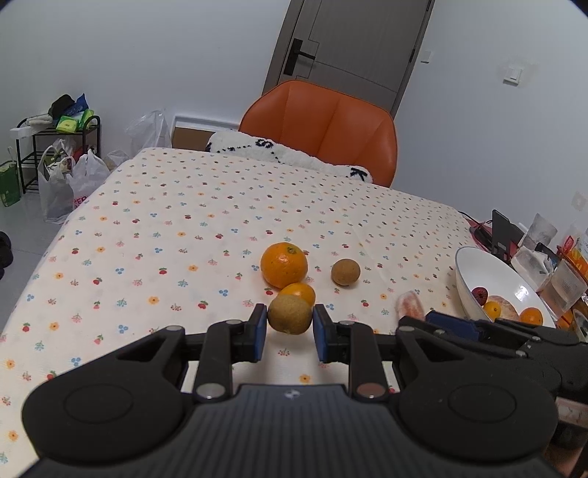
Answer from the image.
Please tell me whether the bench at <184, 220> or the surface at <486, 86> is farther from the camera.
The surface at <486, 86>
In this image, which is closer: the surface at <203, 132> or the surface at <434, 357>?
The surface at <434, 357>
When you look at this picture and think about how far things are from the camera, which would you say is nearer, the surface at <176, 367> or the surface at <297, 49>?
The surface at <176, 367>
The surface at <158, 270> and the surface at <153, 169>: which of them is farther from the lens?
The surface at <153, 169>
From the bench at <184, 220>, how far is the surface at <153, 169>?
13.7cm
